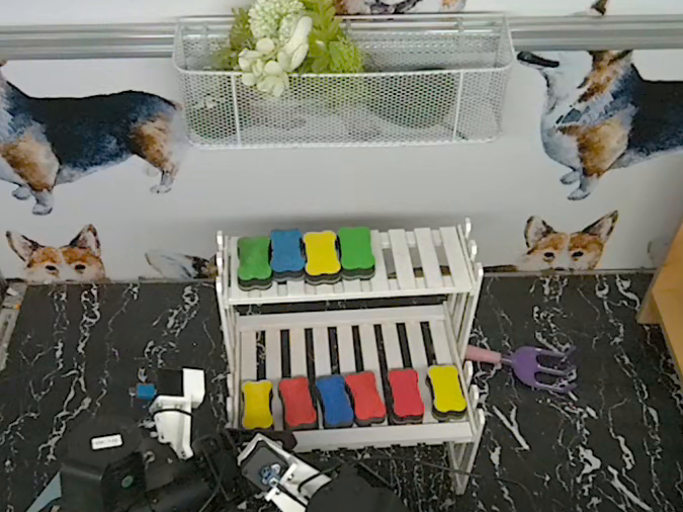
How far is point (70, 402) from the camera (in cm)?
109.2
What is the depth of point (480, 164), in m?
1.12
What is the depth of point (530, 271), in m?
1.28
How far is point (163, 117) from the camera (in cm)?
105.0
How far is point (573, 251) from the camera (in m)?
1.26
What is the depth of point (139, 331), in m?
1.18
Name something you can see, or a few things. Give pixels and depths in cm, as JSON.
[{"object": "white wooden shelf", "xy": [421, 291], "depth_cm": 84.9}, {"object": "artificial fern white flowers", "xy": [282, 34], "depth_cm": 80.3}, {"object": "white wire basket", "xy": [415, 66], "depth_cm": 95.5}, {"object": "purple pink toy rake", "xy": [530, 361], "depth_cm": 113.1}]
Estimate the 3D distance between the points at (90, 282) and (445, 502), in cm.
68.4
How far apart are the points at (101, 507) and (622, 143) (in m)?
0.90
